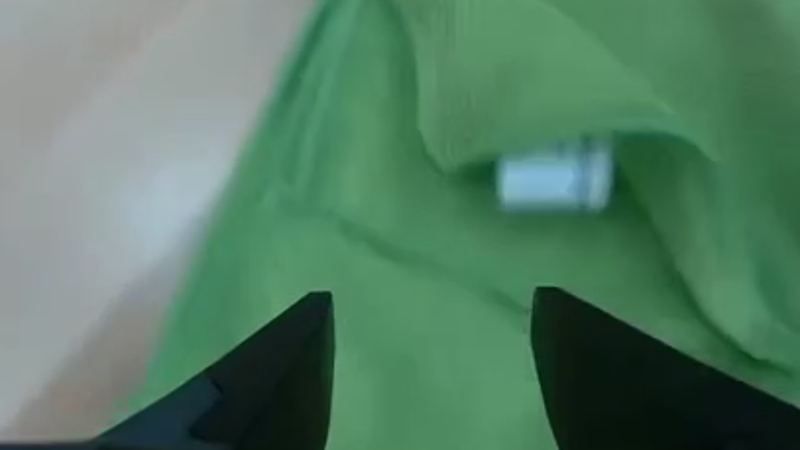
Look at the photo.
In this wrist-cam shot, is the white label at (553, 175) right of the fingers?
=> yes
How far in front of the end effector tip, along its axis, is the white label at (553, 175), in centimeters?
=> 4.5
